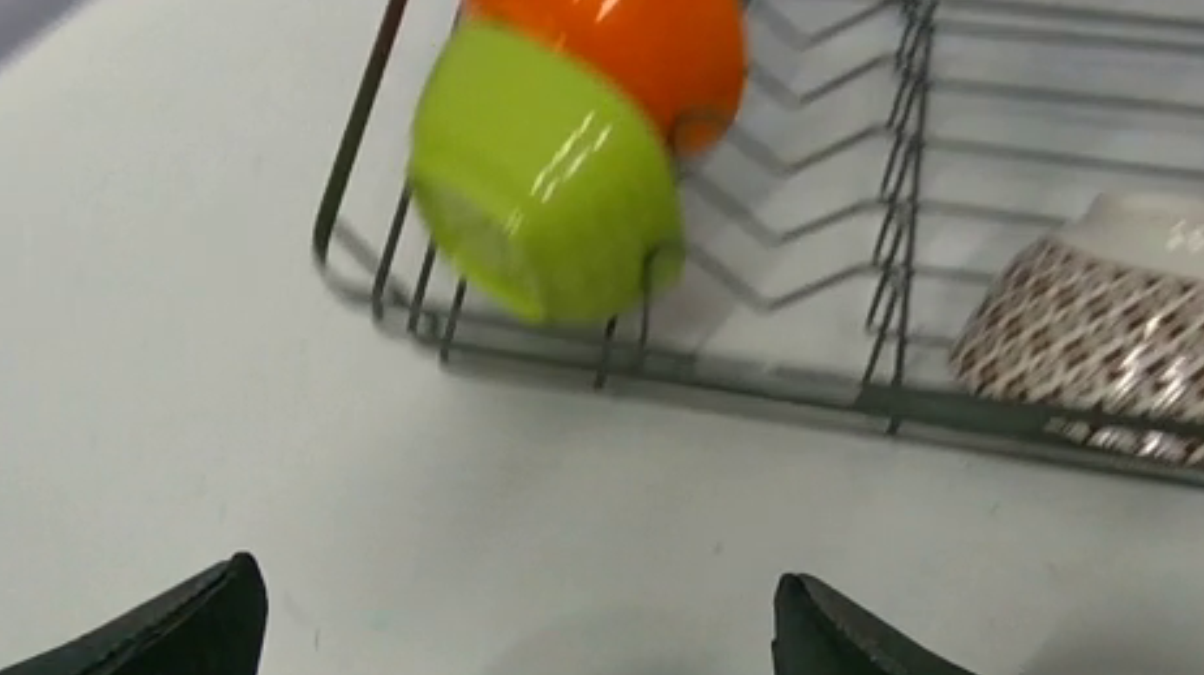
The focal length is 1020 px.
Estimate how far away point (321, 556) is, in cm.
39.5
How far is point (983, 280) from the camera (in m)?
0.406
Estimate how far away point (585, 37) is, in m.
0.325
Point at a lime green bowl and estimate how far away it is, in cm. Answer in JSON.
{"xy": [540, 170], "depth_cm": 30.6}
